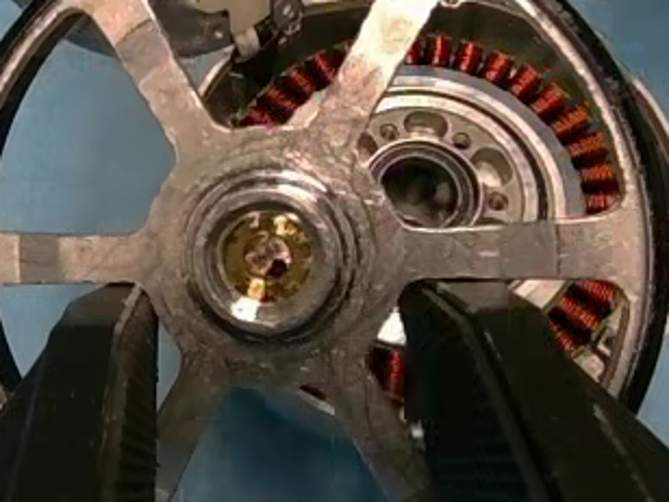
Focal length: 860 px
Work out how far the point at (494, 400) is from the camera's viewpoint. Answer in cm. 7.7 cm
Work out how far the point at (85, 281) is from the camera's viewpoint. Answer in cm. 9.9 cm
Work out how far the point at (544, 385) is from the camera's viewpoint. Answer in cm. 7.7 cm
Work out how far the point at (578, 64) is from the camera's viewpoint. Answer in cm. 10.4 cm
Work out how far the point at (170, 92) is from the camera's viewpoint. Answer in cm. 10.0 cm
